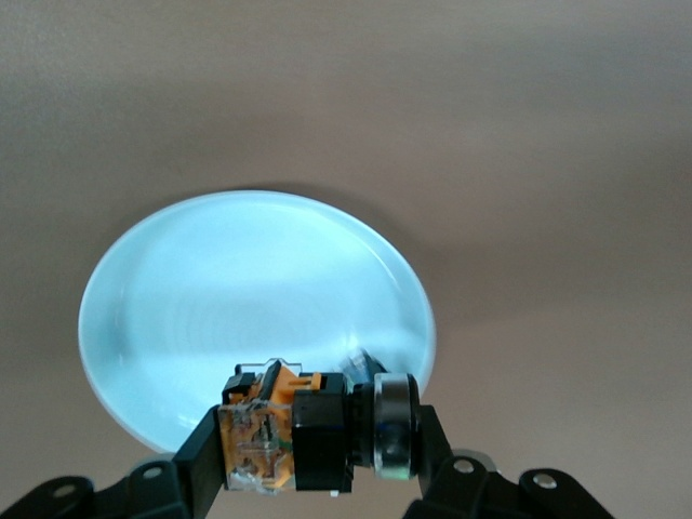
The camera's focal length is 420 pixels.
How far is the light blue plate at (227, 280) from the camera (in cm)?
22.1
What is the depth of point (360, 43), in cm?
18.4
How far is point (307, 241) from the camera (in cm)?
21.9
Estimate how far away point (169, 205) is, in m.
0.207
